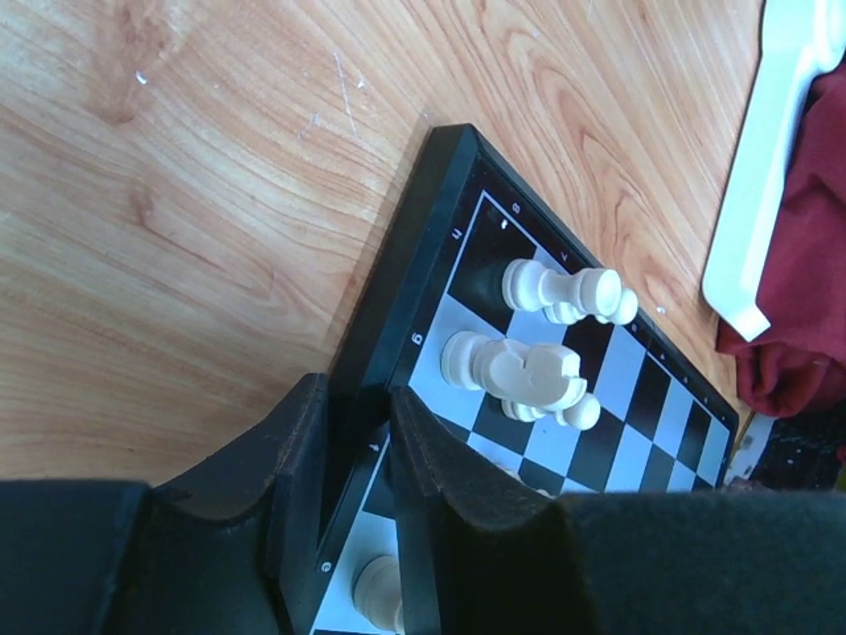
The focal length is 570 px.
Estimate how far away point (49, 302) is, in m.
0.113
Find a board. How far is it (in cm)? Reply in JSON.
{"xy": [475, 221], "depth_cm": 16.5}
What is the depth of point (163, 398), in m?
0.130
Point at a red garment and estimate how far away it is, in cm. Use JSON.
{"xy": [833, 294], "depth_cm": 30.9}
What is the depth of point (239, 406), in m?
0.143
